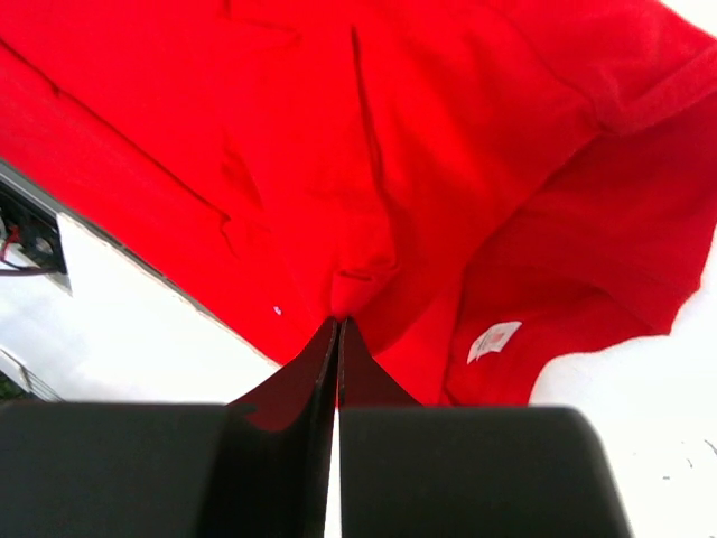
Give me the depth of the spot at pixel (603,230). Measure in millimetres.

Somewhere near 188 millimetres.

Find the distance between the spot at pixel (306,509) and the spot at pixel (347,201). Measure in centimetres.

roughly 15.2 centimetres

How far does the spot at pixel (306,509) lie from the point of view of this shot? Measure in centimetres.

I'd estimate 6.6 centimetres.

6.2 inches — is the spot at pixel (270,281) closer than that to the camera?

no

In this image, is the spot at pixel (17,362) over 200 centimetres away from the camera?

no

